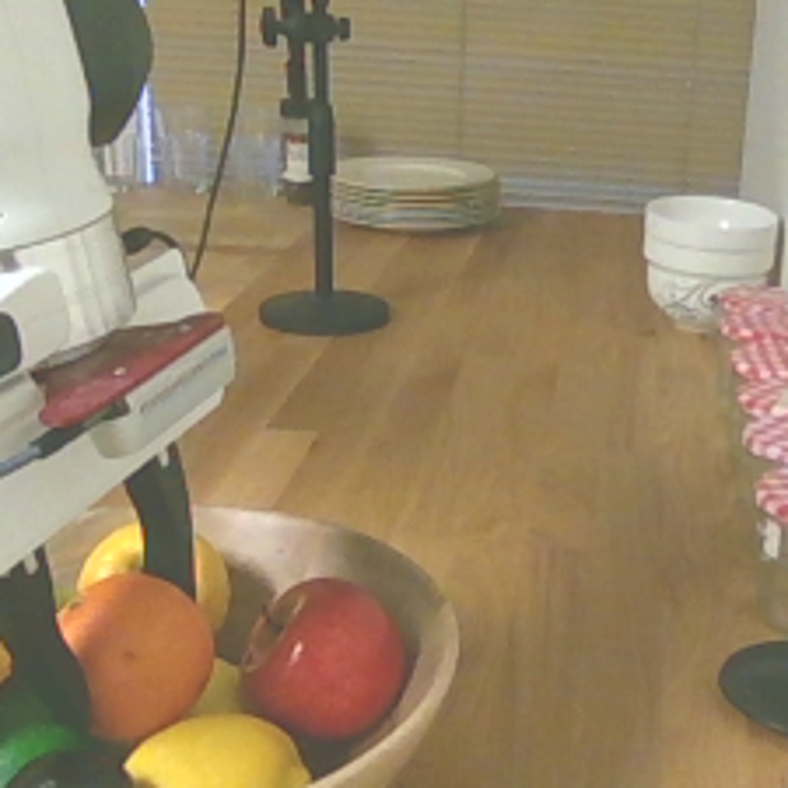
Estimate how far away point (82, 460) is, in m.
0.59
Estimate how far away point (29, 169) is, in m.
0.52
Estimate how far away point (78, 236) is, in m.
0.54
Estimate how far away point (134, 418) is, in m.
0.61
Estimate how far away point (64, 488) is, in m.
0.58
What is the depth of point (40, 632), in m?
0.58
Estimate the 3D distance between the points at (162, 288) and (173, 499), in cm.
10.2
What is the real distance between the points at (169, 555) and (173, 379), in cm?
8.7
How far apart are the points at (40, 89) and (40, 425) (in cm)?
13.8
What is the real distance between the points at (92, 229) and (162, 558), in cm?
18.7
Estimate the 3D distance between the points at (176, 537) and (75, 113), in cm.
21.8
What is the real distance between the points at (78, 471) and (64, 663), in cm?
8.5
